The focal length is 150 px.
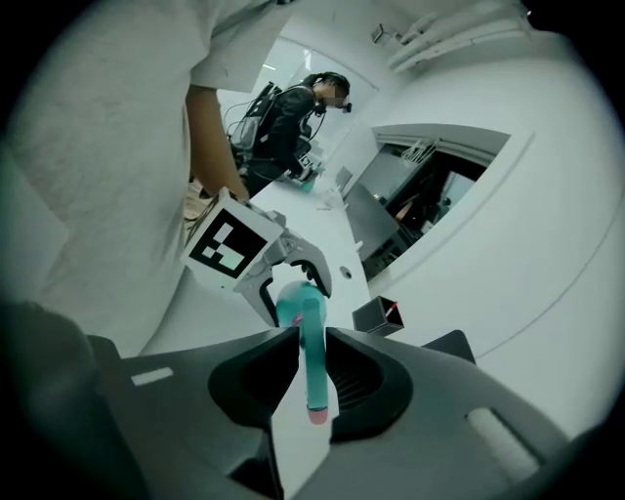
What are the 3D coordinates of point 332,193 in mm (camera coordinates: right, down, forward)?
(178, -540, 1317)

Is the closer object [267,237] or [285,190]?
[267,237]

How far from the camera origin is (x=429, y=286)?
52.0 centimetres

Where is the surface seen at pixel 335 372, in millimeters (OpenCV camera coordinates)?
(15, 84, 85)

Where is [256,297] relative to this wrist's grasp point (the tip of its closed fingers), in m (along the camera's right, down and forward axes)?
(-0.067, 0.006, 0.074)

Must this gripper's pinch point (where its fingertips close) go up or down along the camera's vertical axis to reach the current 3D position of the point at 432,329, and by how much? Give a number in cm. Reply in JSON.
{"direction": "down", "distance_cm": 24.6}

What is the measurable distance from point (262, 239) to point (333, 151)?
2.56 meters

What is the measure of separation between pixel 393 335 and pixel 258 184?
113.3 centimetres

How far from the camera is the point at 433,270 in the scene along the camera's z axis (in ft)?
1.74

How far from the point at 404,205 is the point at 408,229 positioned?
0.758 feet

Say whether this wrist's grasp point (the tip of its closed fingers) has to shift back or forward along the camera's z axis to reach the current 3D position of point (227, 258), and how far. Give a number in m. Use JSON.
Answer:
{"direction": "forward", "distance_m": 0.020}

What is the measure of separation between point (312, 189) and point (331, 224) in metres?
0.44

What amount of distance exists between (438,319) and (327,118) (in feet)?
8.88

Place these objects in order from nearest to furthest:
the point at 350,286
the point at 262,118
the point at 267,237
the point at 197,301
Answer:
the point at 267,237 → the point at 197,301 → the point at 350,286 → the point at 262,118

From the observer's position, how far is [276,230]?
13.7cm

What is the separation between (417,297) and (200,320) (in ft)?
2.44

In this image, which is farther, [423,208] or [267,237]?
[423,208]

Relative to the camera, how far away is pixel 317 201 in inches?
38.44

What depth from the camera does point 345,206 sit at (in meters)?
1.16

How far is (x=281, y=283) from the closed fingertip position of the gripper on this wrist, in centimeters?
30.2

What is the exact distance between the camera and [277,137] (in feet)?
2.10

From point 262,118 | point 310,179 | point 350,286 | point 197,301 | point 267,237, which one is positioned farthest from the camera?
point 310,179

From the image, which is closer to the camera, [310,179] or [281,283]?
[281,283]

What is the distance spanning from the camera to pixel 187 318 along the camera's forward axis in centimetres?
21.1

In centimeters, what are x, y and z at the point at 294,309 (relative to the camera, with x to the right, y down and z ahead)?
(-2.4, 7.2, 17.7)

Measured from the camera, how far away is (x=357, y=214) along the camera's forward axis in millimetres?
916

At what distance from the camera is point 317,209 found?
87.7 centimetres
